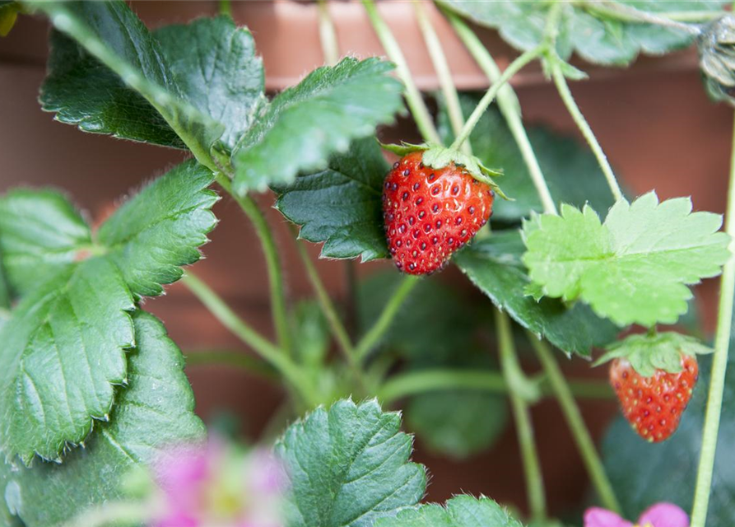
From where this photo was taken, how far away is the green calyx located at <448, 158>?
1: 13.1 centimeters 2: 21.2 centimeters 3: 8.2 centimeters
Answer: 2
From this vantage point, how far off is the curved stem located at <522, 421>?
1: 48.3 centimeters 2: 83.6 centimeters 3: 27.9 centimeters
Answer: 3
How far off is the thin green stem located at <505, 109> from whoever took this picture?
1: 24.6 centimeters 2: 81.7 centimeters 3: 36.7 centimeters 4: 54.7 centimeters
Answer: 1
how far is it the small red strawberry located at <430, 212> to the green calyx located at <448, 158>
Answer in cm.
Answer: 1.1 centimeters
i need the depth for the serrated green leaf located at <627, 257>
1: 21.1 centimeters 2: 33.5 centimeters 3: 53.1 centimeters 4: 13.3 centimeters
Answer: 1
